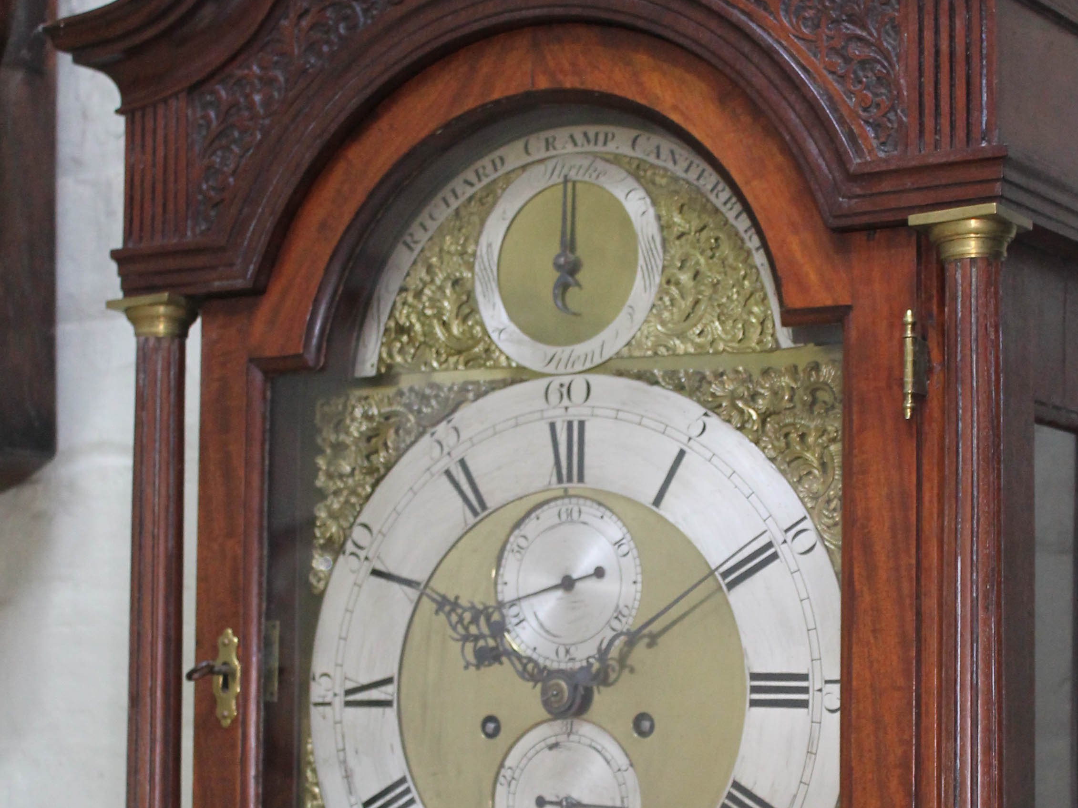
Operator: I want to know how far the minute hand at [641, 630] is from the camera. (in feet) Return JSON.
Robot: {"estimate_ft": 5.1}
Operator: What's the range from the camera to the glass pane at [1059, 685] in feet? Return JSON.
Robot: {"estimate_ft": 5.1}
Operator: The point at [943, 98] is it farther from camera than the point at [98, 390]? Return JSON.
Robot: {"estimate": false}
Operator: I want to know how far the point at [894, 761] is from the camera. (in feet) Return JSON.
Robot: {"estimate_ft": 4.8}
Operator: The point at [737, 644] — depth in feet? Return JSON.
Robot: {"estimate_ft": 5.0}
